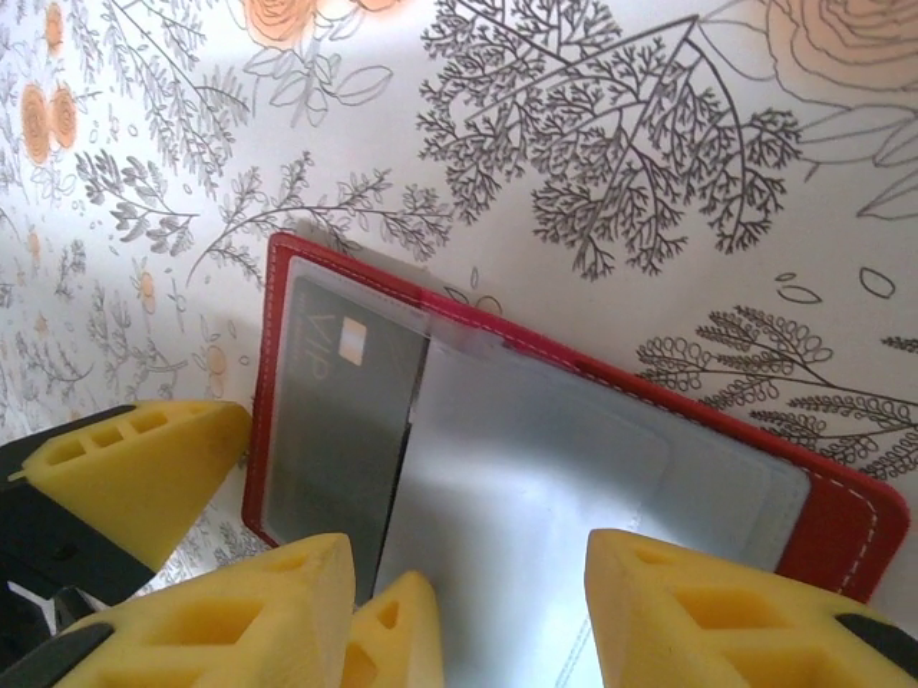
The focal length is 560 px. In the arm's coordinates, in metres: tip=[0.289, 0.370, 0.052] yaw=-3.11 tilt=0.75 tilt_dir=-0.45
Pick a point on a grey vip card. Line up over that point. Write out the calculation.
Grey vip card: pixel (349, 364)
Where the gripper would land: (556, 502)
Error right in the image ≈ -0.060 m
Error up in the image ≈ 0.025 m
Image right, in the arm's axes = (cos(yaw), sin(yaw)) = (cos(-3.11), sin(-3.11)) = (-1.000, -0.032)
Image up, in the arm's axes = (-sin(yaw), cos(yaw)) = (0.032, -1.000)
Move = error right × image right + error up × image up = -0.060 × (-1.000, -0.032) + 0.025 × (0.032, -1.000) = (0.061, -0.023) m
Target = tip + move = (0.289, 0.370) + (0.061, -0.023) = (0.350, 0.347) m
Distance to move = √(0.061² + (-0.023)²) = 0.065 m
Lined up before moving (within 0.02 m)? 0.065 ≥ 0.02, so no
